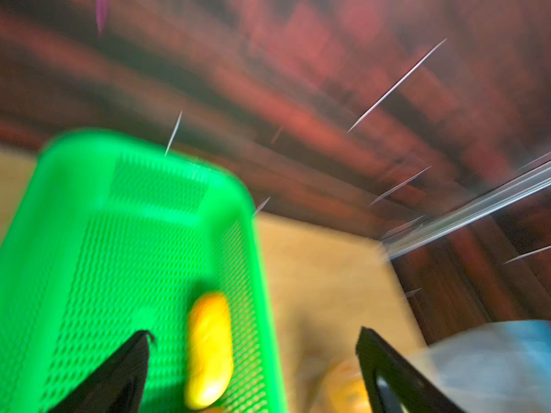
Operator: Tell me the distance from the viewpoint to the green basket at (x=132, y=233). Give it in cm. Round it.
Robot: 34 cm.
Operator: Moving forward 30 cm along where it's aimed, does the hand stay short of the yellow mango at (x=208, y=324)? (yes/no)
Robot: No.
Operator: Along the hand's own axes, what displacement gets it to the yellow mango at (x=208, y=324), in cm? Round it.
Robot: 5 cm left / 16 cm down / 13 cm forward.
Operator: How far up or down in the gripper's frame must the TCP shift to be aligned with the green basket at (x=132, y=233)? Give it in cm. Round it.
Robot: 9 cm down.
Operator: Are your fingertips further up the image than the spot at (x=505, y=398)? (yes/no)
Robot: Yes.
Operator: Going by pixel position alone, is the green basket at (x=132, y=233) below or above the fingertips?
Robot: Above.
